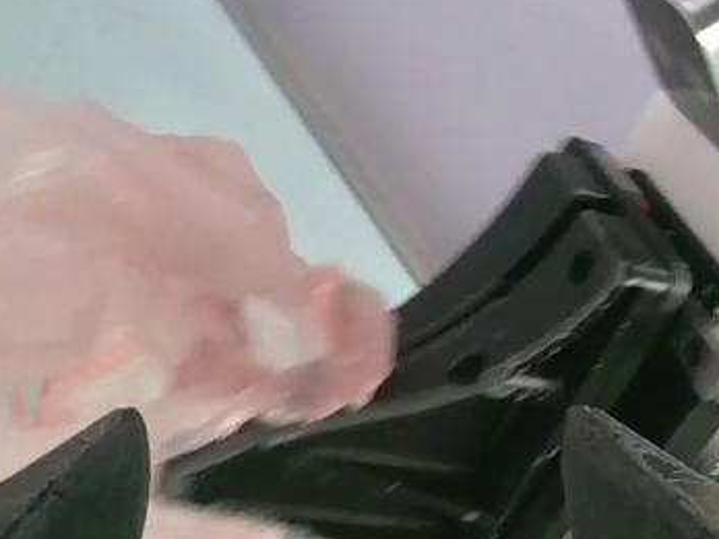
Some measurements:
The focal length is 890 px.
camera proximity the spot at pixel (422,38) vs the spot at pixel (69,255): the spot at pixel (69,255)
the spot at pixel (110,294) range from camera: 8 inches
the spot at pixel (498,374) camera range: 8 inches
